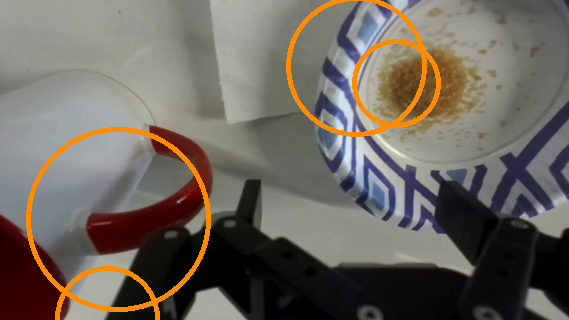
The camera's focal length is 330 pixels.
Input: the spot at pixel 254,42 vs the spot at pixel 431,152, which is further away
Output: the spot at pixel 431,152
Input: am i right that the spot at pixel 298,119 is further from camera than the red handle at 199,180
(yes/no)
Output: yes
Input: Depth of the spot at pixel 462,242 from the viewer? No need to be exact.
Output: approximately 0.14 m
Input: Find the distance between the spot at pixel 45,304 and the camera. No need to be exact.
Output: approximately 0.13 m
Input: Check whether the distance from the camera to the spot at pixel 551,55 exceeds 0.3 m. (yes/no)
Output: no
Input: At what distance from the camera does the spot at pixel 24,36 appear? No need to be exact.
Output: approximately 0.17 m
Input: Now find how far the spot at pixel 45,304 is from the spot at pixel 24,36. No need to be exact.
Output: approximately 0.14 m
